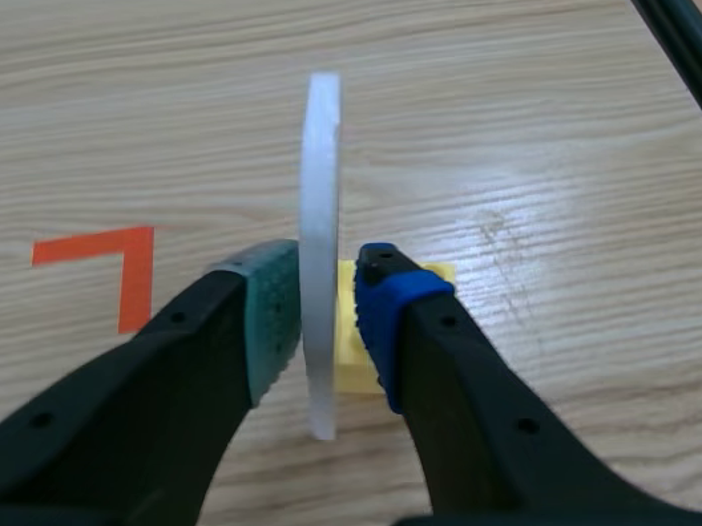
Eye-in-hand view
Looking through the camera, point (x=426, y=40) is about 23.7 centimetres away.
The distance between the lens and point (x=531, y=375) is 16.4 centimetres.
The distance between the lens and point (x=519, y=257) is 18.3 centimetres.
Looking through the camera, point (x=19, y=67) is about 24.2 centimetres away.
From the look of it, point (x=295, y=521) is 14.9 centimetres from the camera.
From where the picture was taken, point (x=129, y=498) is about 6.9 centimetres away.
Along the camera's viewing axis, point (x=329, y=45) is 23.8 centimetres out.
